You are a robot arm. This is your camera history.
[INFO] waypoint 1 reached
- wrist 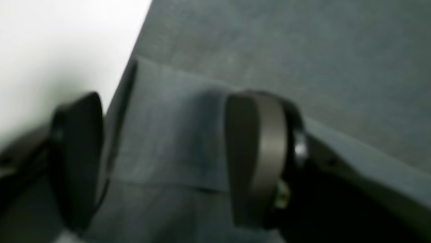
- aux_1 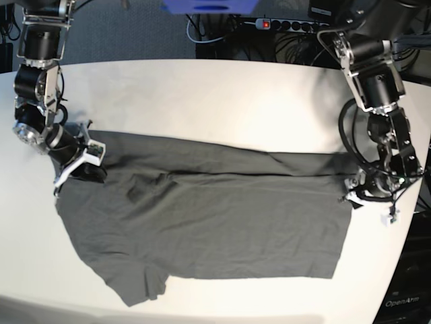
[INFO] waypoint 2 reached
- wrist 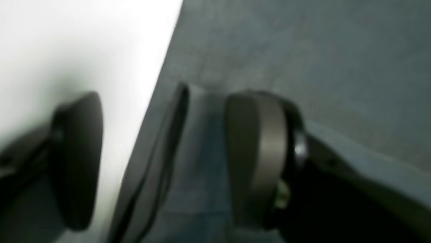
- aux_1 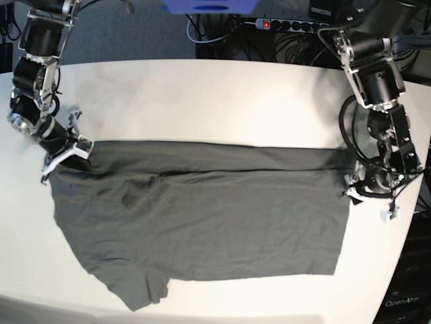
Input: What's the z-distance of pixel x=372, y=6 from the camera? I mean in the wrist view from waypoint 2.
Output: Pixel x=372, y=6 lies at roughly 6.9 in from the camera.
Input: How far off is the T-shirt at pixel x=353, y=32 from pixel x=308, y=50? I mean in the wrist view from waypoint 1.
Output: Straight-line distance, pixel x=308, y=50 to the T-shirt at pixel x=353, y=32: 1.1 in.
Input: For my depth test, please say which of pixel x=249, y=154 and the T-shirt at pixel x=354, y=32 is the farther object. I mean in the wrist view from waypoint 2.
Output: Ranking pixel x=249, y=154 and the T-shirt at pixel x=354, y=32 by depth, the farther comes out as the T-shirt at pixel x=354, y=32.
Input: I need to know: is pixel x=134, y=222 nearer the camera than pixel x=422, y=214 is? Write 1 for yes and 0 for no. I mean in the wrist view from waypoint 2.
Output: 0
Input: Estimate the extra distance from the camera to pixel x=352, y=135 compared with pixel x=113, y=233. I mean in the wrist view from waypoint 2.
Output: Compared with pixel x=113, y=233, pixel x=352, y=135 is farther from the lens by 1.0 in.
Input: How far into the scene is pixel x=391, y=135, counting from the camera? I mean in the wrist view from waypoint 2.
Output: The camera sees pixel x=391, y=135 at a depth of 7.3 in.
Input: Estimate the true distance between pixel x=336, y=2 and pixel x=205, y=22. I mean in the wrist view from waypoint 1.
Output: Pixel x=336, y=2 and pixel x=205, y=22 sit about 2.7 in from each other.
